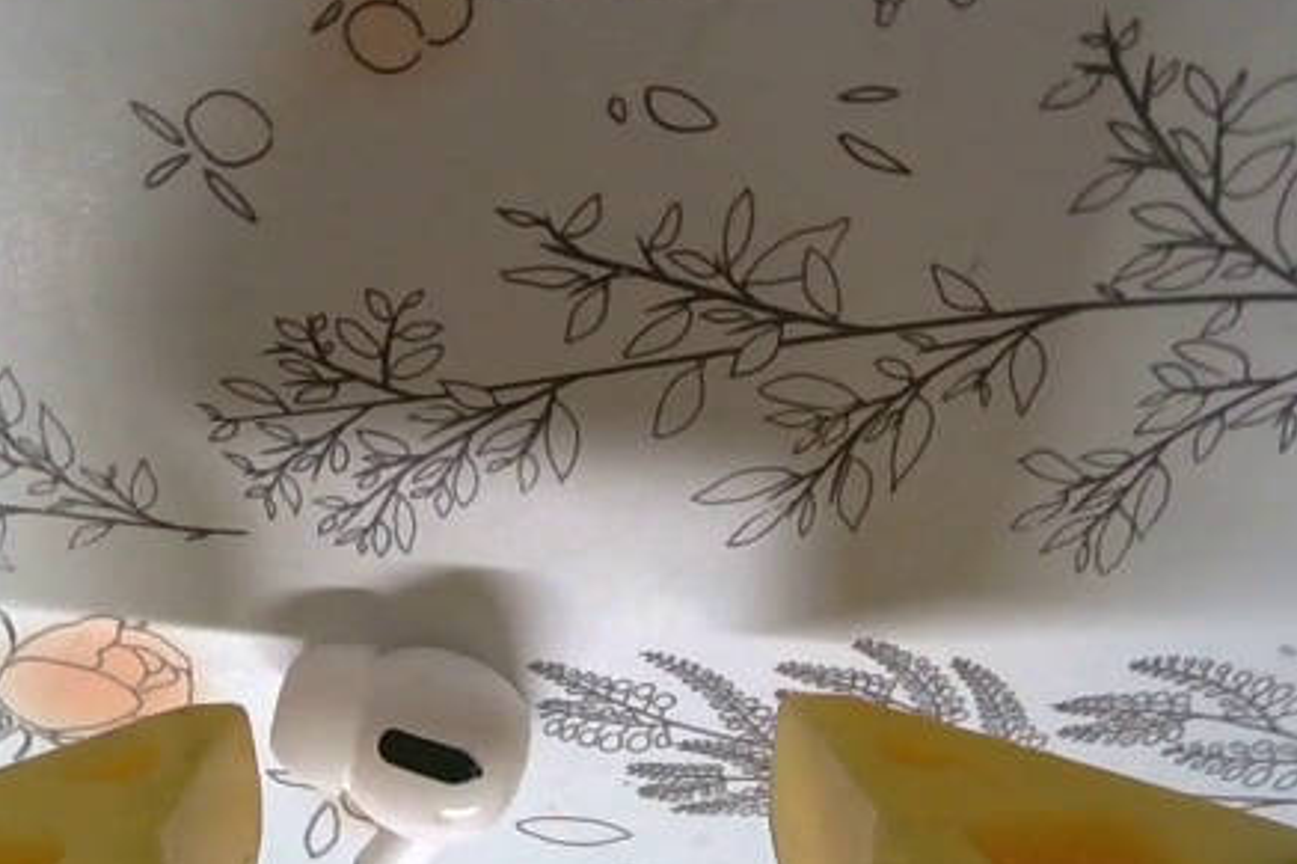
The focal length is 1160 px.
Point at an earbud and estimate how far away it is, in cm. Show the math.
Location: (411, 734)
Opposite edges: (346, 645), (468, 835)
Span in pixels = √((468 − 346)² + (835 − 645)²) = 226 px
Actual span ≈ 1.9 cm
Depth = focal length × actual span ÷ span in pixels = 1160 × 1.9 ÷ 226 = 9.8 cm
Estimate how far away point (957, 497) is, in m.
0.095
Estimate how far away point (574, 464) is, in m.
0.094
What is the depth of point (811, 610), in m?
0.101
